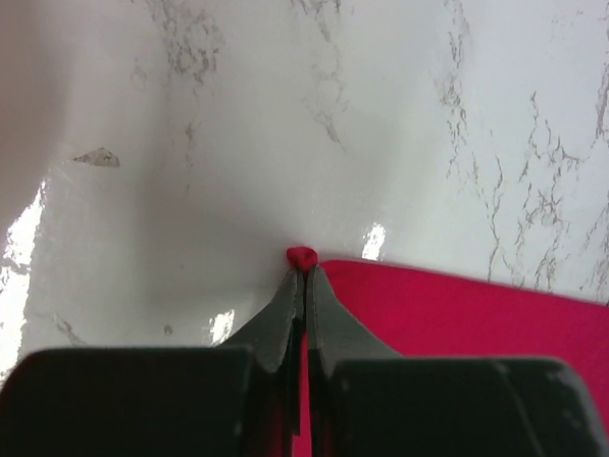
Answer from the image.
Q: Give me the depth of point (x=18, y=223). I need it in centimeters. Reply in plain English.
A: In camera coordinates, point (x=18, y=223) has a depth of 11.3 centimeters.
Q: For point (x=138, y=145) and point (x=369, y=103), whose distance to the camera is larger? Reply in plain English.
A: In terms of distance to the camera, between point (x=138, y=145) and point (x=369, y=103) the larger belongs to point (x=369, y=103).
Q: please estimate depth for point (x=232, y=230)
I need it in centimeters. Reply in plain English.
A: The camera is separated from point (x=232, y=230) by 13.9 centimeters.
Q: Where along the depth axis is point (x=161, y=210), counting from the camera? I need it in centimeters. Reply in plain English.
A: The distance from the camera to point (x=161, y=210) is 12.8 centimeters.
Q: Give me the direct distance from point (x=20, y=277) to point (x=369, y=103). I need it in centimeters. Reply in plain English.
A: The estimated distance from point (x=369, y=103) to point (x=20, y=277) is 12.6 centimeters.
Q: What's the depth of point (x=20, y=277) in this frame? I need it in centimeters. Reply in plain English.
A: The distance between the lens and point (x=20, y=277) is 11.7 centimeters.
